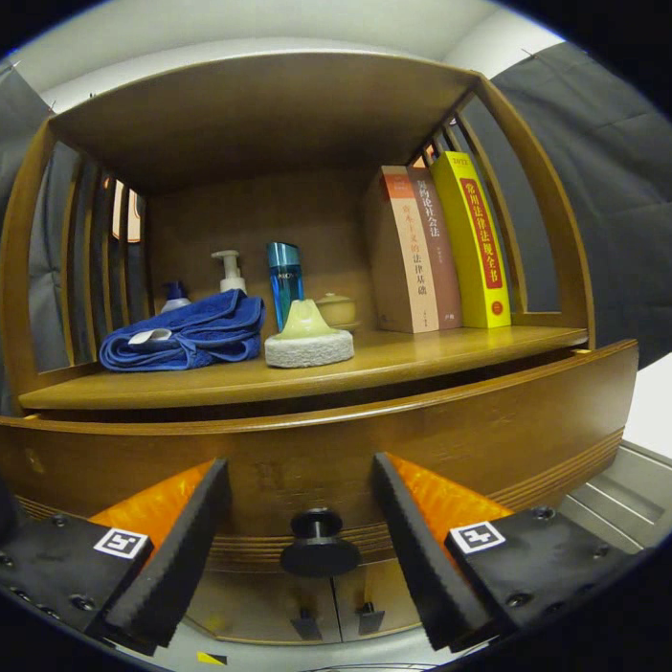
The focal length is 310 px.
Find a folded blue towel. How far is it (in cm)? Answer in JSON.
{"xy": [185, 336], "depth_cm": 34.3}
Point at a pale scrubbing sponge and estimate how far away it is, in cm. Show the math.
Location: (307, 340)
Opposite edges: (269, 337), (340, 329)
Apparent size = sqrt((340 - 269)**2 + (337 - 329)**2) = 71 px
Real size ~ 6.4 cm
Depth = focal length * real size / apparent size = 310 * 6.4 / 71 = 27.9 cm
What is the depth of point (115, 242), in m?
0.460
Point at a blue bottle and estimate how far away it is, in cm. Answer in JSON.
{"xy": [283, 280], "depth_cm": 54.6}
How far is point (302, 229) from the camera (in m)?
0.596
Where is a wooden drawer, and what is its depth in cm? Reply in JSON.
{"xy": [440, 443], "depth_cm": 15.8}
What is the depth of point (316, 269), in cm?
60.3
